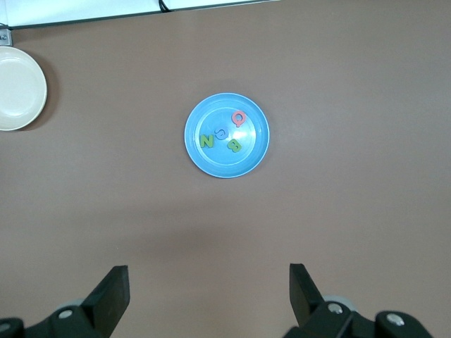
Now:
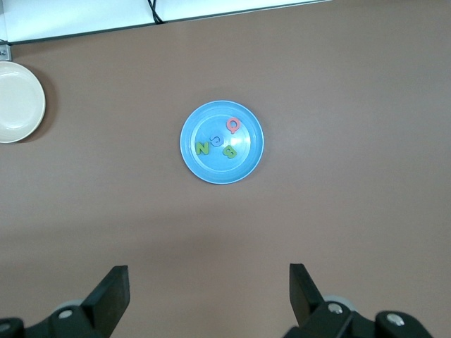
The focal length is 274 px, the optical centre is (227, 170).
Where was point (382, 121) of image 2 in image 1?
[390, 118]
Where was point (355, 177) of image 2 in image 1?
[360, 174]
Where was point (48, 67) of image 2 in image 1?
[50, 54]
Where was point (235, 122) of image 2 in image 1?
[240, 115]
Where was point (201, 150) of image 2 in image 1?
[205, 143]
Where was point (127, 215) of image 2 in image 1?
[128, 207]
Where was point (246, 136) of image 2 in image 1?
[251, 130]
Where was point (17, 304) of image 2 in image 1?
[16, 294]
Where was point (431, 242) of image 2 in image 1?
[434, 241]
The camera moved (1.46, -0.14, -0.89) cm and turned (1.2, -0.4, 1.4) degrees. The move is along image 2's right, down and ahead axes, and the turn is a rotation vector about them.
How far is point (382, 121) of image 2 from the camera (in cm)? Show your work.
Same point in image 1: (390, 118)
Lens distortion: small
Without the rotation = (390, 118) rotated by (-1.2, 0.4, -1.4) degrees = (391, 120)
Parallax in x = 391 − 382 = 9 px, too small to triangulate
Estimated depth ≈ 65.0 cm
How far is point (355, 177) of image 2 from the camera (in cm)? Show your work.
Same point in image 1: (360, 174)
Lens distortion: small
Without the rotation = (360, 174) rotated by (-1.2, 0.4, -1.4) degrees = (363, 176)
Parallax in x = 363 − 355 = 8 px, too small to triangulate
Estimated depth ≈ 65.3 cm
